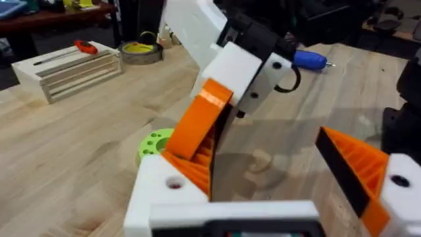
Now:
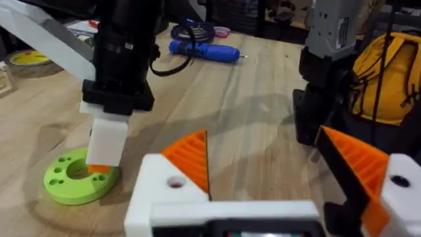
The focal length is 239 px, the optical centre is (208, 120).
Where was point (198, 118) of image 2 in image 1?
[272, 121]
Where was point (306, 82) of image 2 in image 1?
[404, 101]
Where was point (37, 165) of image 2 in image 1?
[132, 136]
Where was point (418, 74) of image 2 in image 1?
out of view
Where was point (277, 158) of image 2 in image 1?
hidden
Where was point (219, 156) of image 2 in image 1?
[288, 161]
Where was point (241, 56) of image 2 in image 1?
[327, 65]
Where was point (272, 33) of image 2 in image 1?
[367, 43]
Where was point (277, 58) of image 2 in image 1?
[371, 71]
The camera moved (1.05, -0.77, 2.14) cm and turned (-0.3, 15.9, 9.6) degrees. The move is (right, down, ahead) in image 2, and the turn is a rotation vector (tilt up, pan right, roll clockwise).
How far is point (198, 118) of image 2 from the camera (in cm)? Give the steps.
In image 1: (272, 121)
Lens distortion: small
Without the rotation = (272, 121) rotated by (0.3, -15.9, -9.6) degrees = (204, 115)
Parallax in x = 204 - 198 = 6 px, too small to triangulate
Depth: about 46.7 cm
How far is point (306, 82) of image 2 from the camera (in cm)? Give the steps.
In image 1: (404, 101)
Lens distortion: small
Without the rotation = (404, 101) rotated by (0.3, -15.9, -9.6) degrees = (307, 80)
Parallax in y = 80 - 82 = -2 px, too small to triangulate
Depth: about 64.4 cm
